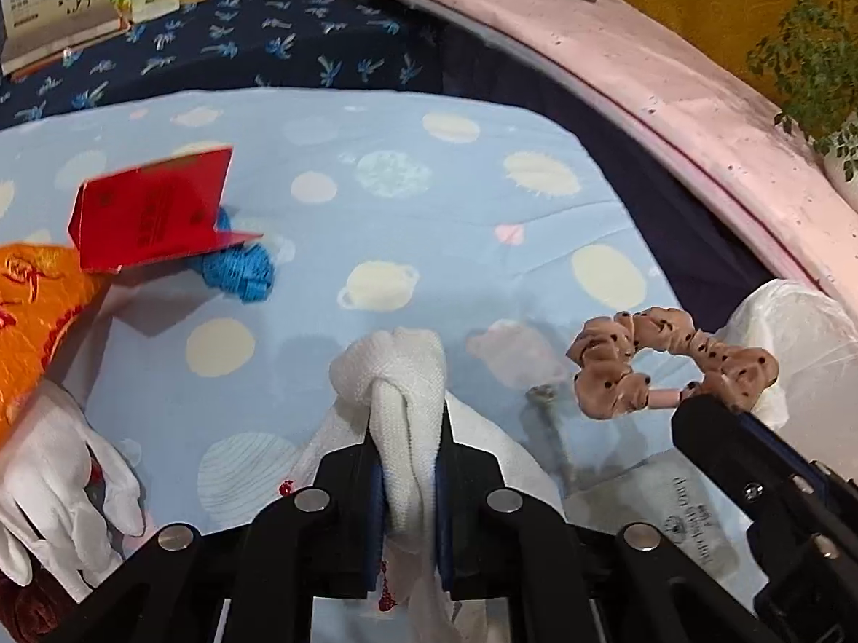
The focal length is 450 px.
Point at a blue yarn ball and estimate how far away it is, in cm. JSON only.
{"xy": [238, 269], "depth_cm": 20.8}
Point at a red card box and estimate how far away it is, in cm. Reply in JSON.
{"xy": [151, 207], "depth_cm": 19.1}
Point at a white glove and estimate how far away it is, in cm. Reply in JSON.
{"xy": [41, 480], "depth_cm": 11.0}
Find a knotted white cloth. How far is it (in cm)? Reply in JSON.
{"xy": [398, 377], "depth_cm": 10.2}
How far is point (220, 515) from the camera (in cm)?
15.2
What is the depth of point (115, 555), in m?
0.123
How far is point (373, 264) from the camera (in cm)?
24.5
